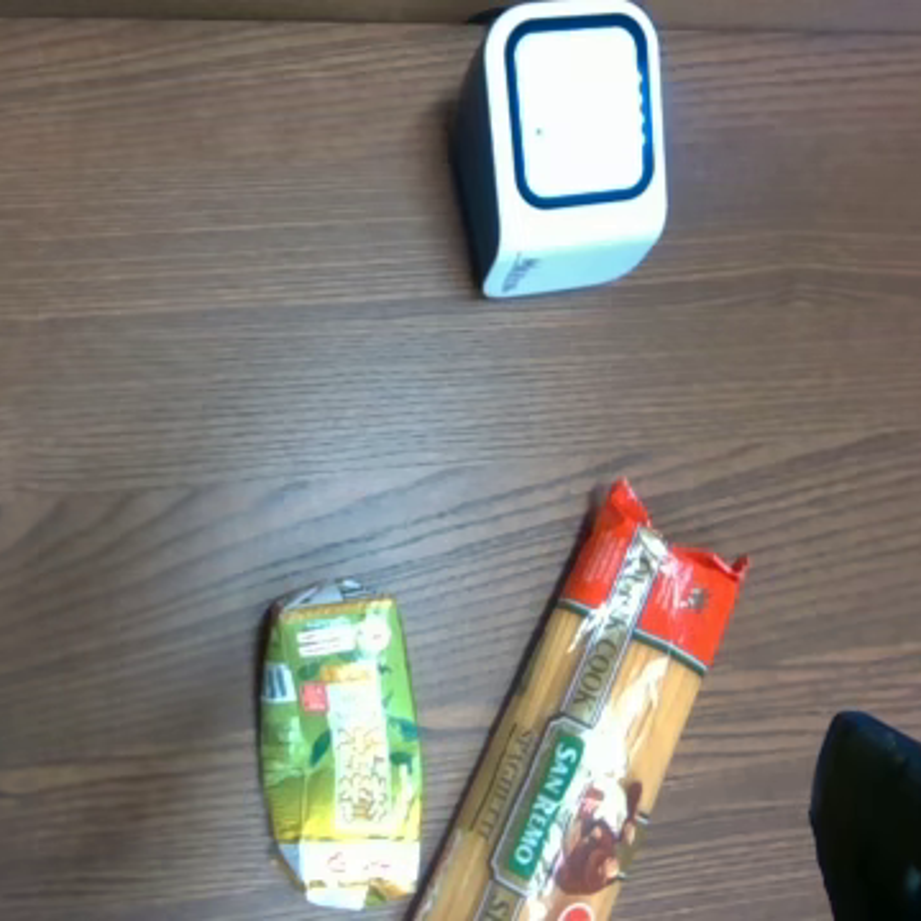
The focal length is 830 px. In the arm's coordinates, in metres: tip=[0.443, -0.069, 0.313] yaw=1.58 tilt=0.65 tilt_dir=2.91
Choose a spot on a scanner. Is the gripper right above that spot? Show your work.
Scanner: pixel (569, 144)
Spot straight below the gripper: (246, 641)
Offset right in the picture: about 0.137 m
Offset up in the picture: about 0.233 m
Picture right, in the arm's axes = (cos(yaw), sin(yaw)) = (cos(1.58), sin(1.58)) = (-0.009, 1.000)
Picture up, in the arm's axes = (-sin(yaw), cos(yaw)) = (-1.000, -0.009)
Move = offset right * picture right + offset up * picture up = 0.137 * (-0.009, 1.000) + 0.233 * (-1.000, -0.009) = (-0.234, 0.135) m
Goal = tip + move = (0.443, -0.069) + (-0.234, 0.135) = (0.209, 0.066) m
Distance to move = sqrt((-0.234)^2 + 0.135^2) = 0.270 m
Lined up (within 0.02 m)? 0.270 >= 0.02, so no
